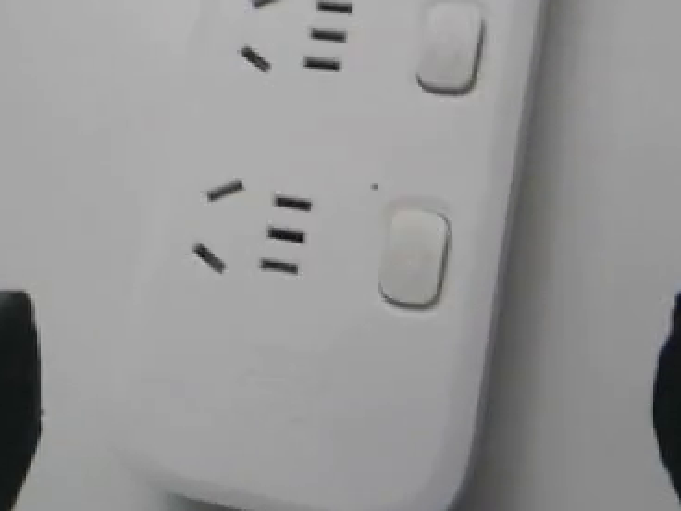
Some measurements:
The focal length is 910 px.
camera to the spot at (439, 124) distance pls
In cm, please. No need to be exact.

17 cm.

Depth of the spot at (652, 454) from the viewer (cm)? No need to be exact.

About 18 cm from the camera.

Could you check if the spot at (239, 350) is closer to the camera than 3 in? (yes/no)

No

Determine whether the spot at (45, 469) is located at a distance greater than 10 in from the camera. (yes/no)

No

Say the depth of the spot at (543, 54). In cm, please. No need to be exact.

Depth: 20 cm.

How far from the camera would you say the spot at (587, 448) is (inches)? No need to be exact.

7 in.

